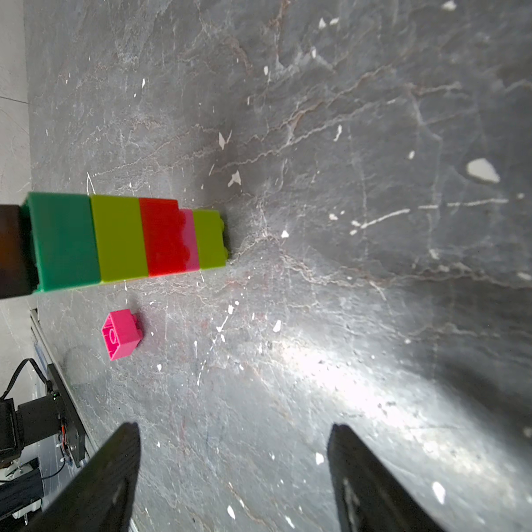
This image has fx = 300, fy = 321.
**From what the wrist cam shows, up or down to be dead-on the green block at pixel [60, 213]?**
up

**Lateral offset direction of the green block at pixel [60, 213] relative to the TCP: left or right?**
left

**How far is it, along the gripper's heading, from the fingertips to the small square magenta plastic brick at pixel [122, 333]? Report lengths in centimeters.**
roughly 14.9 centimeters

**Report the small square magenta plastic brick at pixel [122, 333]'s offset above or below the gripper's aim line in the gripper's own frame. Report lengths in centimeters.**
down by 7.9 centimeters

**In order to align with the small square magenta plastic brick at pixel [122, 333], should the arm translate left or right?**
left

